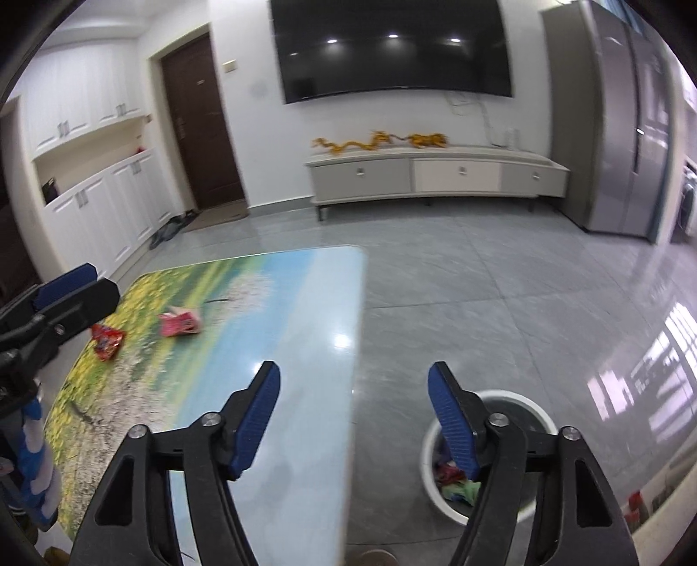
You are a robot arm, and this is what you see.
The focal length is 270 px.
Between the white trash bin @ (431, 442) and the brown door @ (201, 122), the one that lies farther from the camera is the brown door.
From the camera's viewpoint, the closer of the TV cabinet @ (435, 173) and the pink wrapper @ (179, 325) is the pink wrapper.
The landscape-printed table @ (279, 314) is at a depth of 0.3 meters.
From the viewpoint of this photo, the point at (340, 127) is 1.6 meters away.
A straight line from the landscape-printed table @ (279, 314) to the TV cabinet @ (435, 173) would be 1.5 meters long.
